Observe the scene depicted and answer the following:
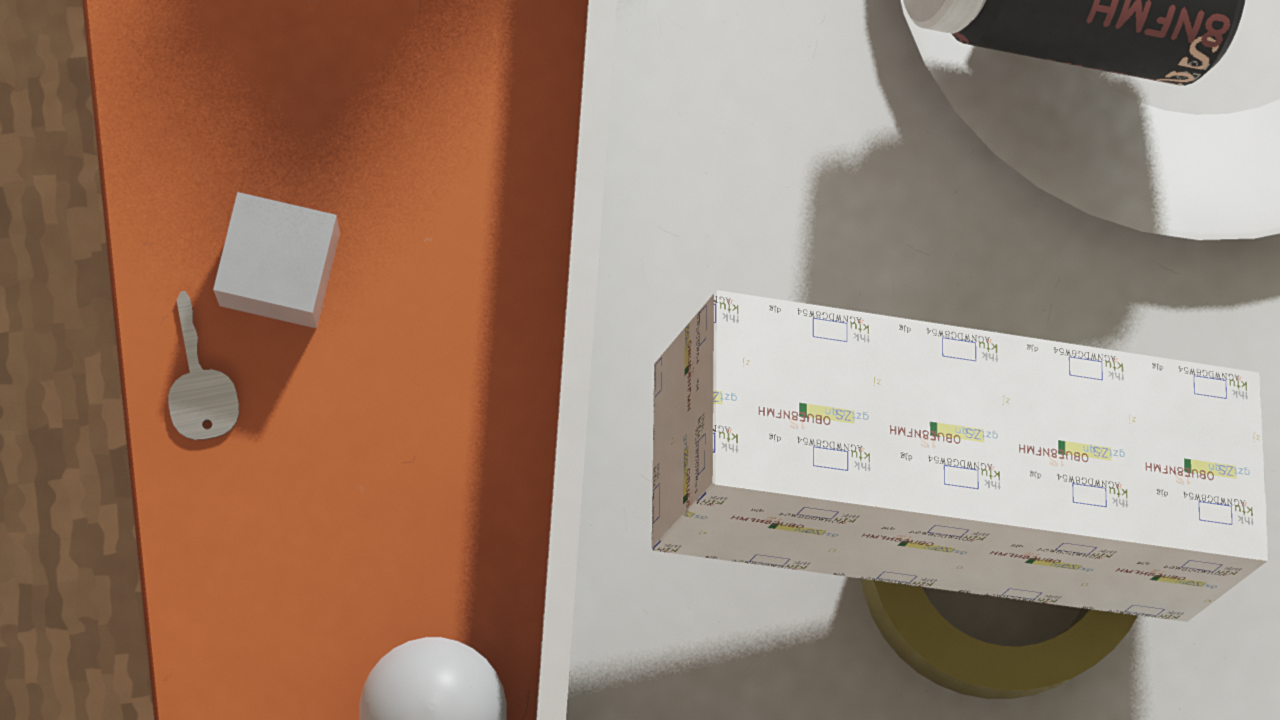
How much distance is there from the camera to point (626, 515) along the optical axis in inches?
67.15

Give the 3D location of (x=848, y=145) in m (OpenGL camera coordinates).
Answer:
(0.083, 0.086, -1.731)

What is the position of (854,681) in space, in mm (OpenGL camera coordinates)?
(84, -126, -1699)

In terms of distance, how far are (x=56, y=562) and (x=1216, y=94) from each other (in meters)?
0.832

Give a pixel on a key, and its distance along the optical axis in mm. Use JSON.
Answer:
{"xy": [200, 390], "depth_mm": 1707}

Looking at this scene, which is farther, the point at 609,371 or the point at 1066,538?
the point at 609,371

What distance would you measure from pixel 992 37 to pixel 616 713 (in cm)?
30.2

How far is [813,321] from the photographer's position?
156.5 cm

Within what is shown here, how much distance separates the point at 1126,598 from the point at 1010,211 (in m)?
0.184

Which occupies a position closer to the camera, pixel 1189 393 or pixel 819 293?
pixel 1189 393

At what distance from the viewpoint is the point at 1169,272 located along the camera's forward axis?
172.7cm

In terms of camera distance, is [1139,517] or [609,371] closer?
[1139,517]

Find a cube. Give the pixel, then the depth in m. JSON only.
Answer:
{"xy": [277, 260], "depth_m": 1.679}

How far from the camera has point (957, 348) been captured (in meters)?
1.580

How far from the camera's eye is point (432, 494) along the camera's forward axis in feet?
5.602

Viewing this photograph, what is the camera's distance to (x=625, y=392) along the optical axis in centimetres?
171.3

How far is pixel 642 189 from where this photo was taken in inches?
67.92

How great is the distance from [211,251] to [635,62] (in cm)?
18.5

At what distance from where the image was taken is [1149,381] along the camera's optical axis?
63.05 inches
